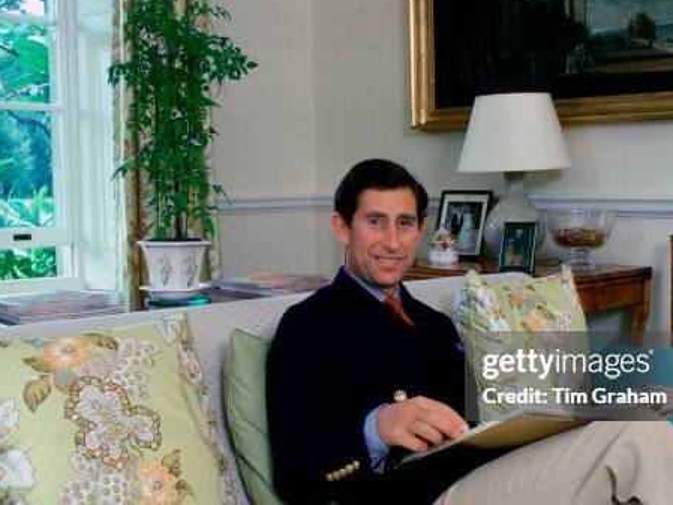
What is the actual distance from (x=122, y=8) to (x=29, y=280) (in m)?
1.20

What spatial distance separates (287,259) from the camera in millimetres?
4975

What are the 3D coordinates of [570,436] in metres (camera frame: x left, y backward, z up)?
(-0.40, -1.82, -0.32)

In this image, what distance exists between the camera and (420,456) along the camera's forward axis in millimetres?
1767

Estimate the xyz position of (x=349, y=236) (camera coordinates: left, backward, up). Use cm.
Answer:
(-3, -224, 3)

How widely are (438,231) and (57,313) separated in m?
1.78

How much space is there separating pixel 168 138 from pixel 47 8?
5.92 feet

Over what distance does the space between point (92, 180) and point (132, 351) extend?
288cm

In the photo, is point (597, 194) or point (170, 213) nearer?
point (170, 213)

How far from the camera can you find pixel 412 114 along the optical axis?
4.52 meters

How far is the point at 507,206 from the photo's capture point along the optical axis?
3.92 meters

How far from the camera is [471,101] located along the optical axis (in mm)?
4335

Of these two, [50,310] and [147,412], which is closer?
[147,412]

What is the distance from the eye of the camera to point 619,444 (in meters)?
1.75

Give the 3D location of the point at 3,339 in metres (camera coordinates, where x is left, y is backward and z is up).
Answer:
(0.55, -1.80, -0.14)

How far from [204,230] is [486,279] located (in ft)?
6.04

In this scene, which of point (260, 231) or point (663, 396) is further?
point (260, 231)

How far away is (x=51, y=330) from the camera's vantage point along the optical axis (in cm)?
191

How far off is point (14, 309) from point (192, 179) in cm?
61

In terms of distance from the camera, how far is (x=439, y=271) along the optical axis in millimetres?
3827

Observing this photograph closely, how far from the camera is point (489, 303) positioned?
2458mm

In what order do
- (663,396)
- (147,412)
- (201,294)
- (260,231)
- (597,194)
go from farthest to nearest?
(260,231), (597,194), (201,294), (663,396), (147,412)

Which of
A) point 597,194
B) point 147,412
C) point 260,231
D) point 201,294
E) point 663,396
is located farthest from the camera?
point 260,231
